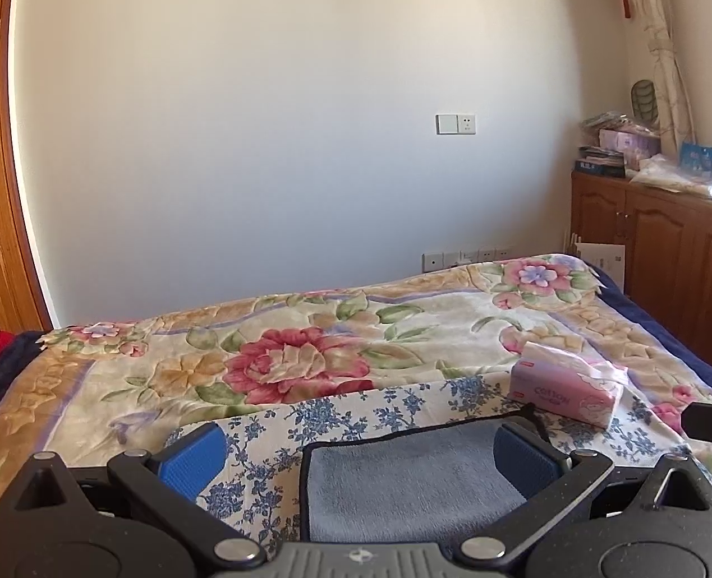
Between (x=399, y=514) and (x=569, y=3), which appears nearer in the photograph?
(x=399, y=514)

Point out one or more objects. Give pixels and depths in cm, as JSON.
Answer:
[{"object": "floral blanket", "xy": [303, 357], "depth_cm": 76.5}, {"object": "blue-flowered white cloth", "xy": [359, 413], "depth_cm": 56.0}, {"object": "grey-blue towel", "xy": [409, 480], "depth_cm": 41.7}, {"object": "pink tissue pack", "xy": [566, 391], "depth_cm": 48.0}]

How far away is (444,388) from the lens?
591 mm

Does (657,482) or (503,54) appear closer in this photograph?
(657,482)

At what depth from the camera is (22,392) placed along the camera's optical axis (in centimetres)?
58.1

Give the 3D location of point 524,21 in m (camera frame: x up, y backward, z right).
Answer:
(1.232, -1.485, 0.742)

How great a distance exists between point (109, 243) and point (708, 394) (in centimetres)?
202.5

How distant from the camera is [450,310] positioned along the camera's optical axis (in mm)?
883

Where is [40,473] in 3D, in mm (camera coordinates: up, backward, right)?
(-41, -71, -76)

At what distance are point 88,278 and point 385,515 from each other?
5.846ft

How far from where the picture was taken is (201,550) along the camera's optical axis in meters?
0.06

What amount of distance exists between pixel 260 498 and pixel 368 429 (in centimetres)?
17.4

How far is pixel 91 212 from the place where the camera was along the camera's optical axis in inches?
60.01

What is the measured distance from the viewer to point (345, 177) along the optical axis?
1.65 m

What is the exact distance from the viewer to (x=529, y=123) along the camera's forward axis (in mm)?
1650

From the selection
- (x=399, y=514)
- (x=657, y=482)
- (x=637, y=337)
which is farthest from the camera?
(x=637, y=337)

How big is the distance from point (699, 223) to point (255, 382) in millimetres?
1396

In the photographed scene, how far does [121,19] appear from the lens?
126.8 centimetres
